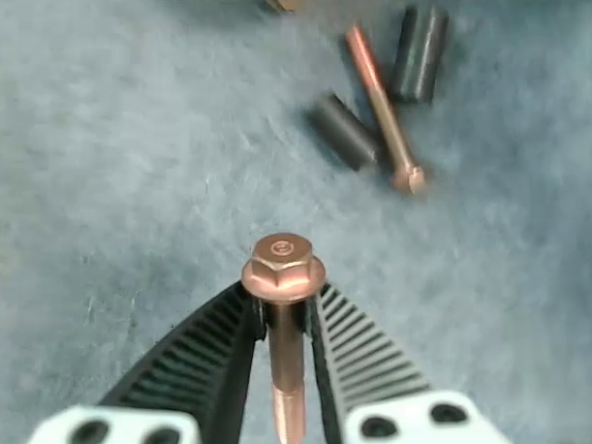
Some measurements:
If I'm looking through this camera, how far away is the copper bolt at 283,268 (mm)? The depth is 113 mm.
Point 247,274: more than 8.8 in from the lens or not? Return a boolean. False
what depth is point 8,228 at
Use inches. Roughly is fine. It's about 10 in away.
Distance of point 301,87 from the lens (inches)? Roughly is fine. Close to 8 in.
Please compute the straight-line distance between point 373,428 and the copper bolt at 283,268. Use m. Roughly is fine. 0.05 m or so.
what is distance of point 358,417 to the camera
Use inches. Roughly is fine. It's roughly 3 in from the lens.
